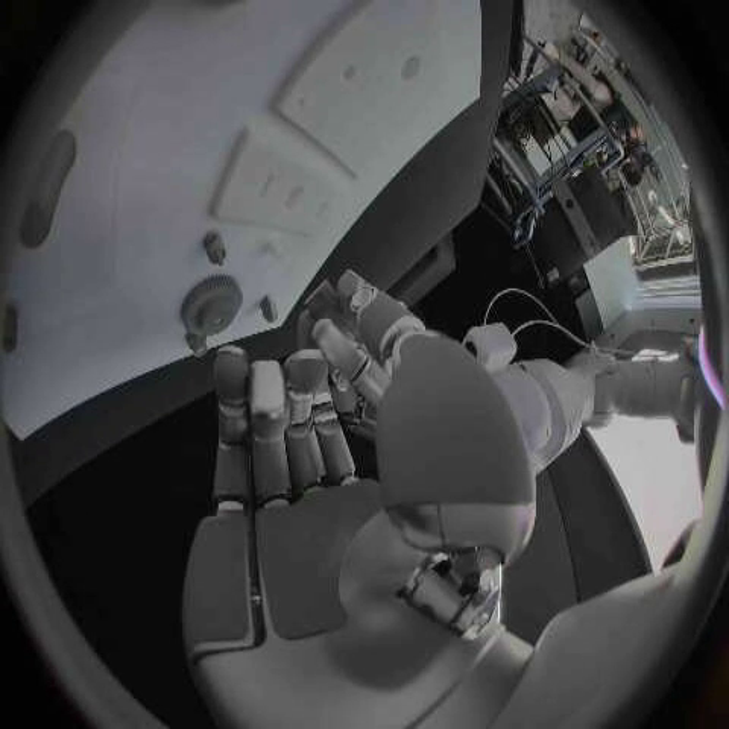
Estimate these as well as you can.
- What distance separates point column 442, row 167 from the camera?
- 23.8 cm from the camera.
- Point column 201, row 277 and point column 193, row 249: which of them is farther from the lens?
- Point column 201, row 277, I'd say.
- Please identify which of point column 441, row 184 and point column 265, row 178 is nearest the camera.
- The closer one is point column 265, row 178.
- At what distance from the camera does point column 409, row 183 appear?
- Looks like 23.3 cm.
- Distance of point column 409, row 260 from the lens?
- Somewhere near 55.8 cm.
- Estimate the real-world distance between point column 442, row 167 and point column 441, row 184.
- About 4.6 cm.
